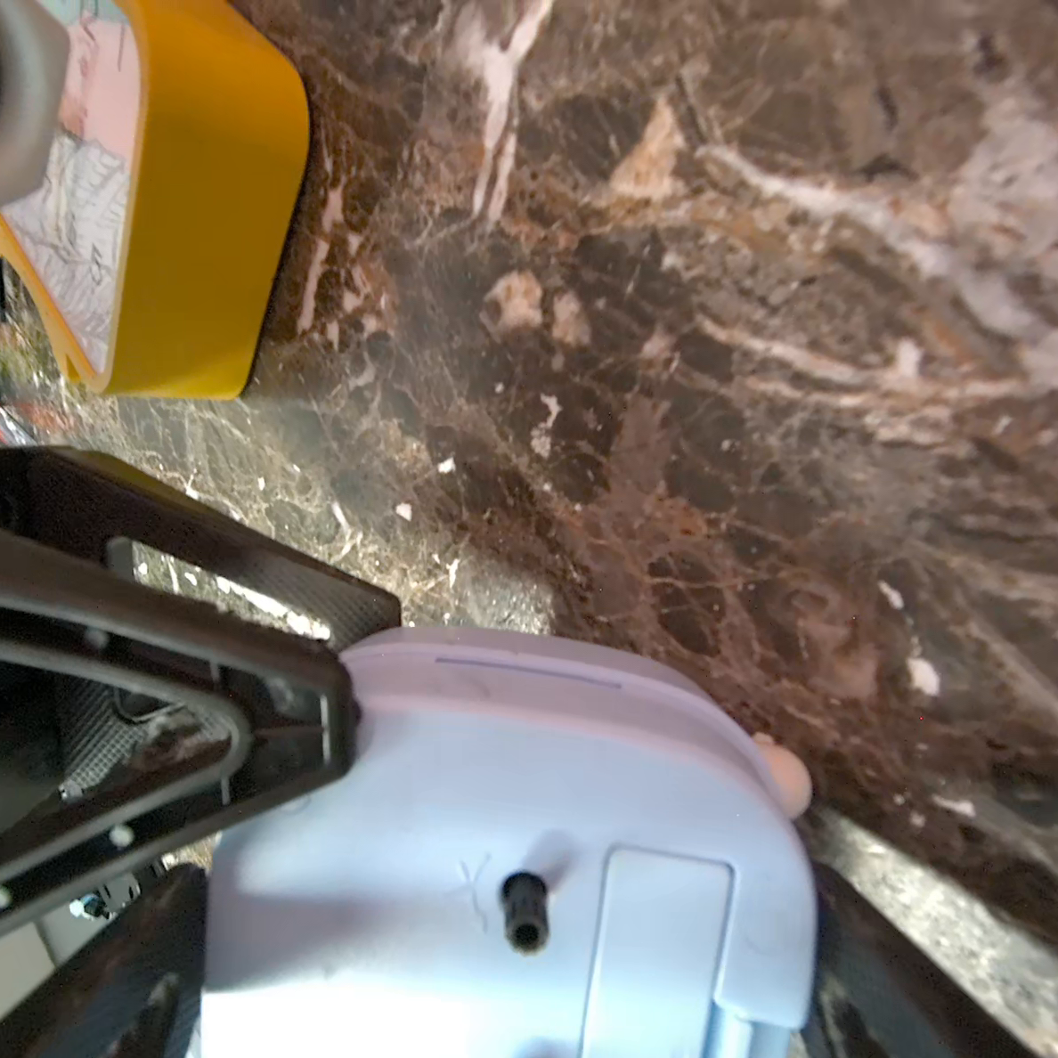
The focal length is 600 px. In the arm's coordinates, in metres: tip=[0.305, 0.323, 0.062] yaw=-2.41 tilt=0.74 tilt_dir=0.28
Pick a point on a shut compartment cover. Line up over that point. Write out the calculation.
Shut compartment cover: at (661, 935)
Spot straight below the gripper: (494, 891)
Offset right in the picture ≈ 0.027 m
Offset up in the picture ≈ 0.006 m (as if seen from straight overhead; perspective puts the point's pixel below the landing spot)
Picture right, in the arm's axes = (cos(yaw), sin(yaw)) = (cos(-2.41), sin(-2.41)) = (-0.744, -0.668)
Picture up, in the arm's axes = (-sin(yaw), cos(yaw)) = (0.668, -0.744)
Move = offset right × picture right + offset up × picture up = 0.027 × (-0.744, -0.668) + 0.006 × (0.668, -0.744) = (-0.016, -0.022) m
Goal = tip + move = (0.305, 0.323) + (-0.016, -0.022) = (0.289, 0.301) m
Distance to move = √((-0.016)² + (-0.022)²) = 0.027 m
Lined up before moving (within 0.02 m)? 0.027 ≥ 0.02, so no
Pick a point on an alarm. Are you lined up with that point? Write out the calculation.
Alarm: at (456, 795)
Spot straight below the gripper: (494, 891)
Offset right in the picture ≈ 0.004 m
Offset up in the picture ≈ 0.023 m
Picture right, in the arm's axes = (cos(yaw), sin(yaw)) = (cos(-2.41), sin(-2.41)) = (-0.744, -0.668)
Picture up, in the arm's axes = (-sin(yaw), cos(yaw)) = (0.668, -0.744)
Move = offset right × picture right + offset up × picture up = 0.004 × (-0.744, -0.668) + 0.023 × (0.668, -0.744) = (0.012, -0.020) m
Goal = tip + move = (0.305, 0.323) + (0.012, -0.020) = (0.317, 0.303) m
Distance to move = √(0.012² + (-0.020)²) = 0.023 m
Lined up (within 0.02 m)? 0.023 ≥ 0.02, so no
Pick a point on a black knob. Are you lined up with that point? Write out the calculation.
Black knob: at (524, 911)
Spot straight below the gripper: (494, 891)
Offset right in the picture ≈ 0.014 m
Offset up in the picture ≈ 0.011 m (as if seen from straight overhead; perspective puts the point's pixel below the landing spot)
Picture right, in the arm's axes = (cos(yaw), sin(yaw)) = (cos(-2.41), sin(-2.41)) = (-0.744, -0.668)
Picture up, in the arm's axes = (-sin(yaw), cos(yaw)) = (0.668, -0.744)
Move = offset right × picture right + offset up × picture up = 0.014 × (-0.744, -0.668) + 0.011 × (0.668, -0.744) = (-0.003, -0.018) m
Goal = tip + move = (0.305, 0.323) + (-0.003, -0.018) = (0.302, 0.305) m
Distance to move = √((-0.003)² + (-0.018)²) = 0.018 m
Lined up (within 0.02 m)? 0.018 < 0.02, so yes
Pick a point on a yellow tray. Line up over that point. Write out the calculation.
Yellow tray: at (209, 184)
Spot straight below the gripper: (494, 891)
Offset right in the picture ≈ -0.106 m
Offset up in the picture ≈ 0.125 m
Picture right, in the arm's axes = (cos(yaw), sin(yaw)) = (cos(-2.41), sin(-2.41)) = (-0.744, -0.668)
Picture up, in the arm's axes = (-sin(yaw), cos(yaw)) = (0.668, -0.744)
Move = offset right × picture right + offset up × picture up = -0.106 × (-0.744, -0.668) + 0.125 × (0.668, -0.744) = (0.162, -0.022) m
Goal = tip + move = (0.305, 0.323) + (0.162, -0.022) = (0.467, 0.301) m
Distance to move = √(0.162² + (-0.022)²) = 0.163 m
Lined up before moving (within 0.02 m)? 0.163 ≥ 0.02, so no
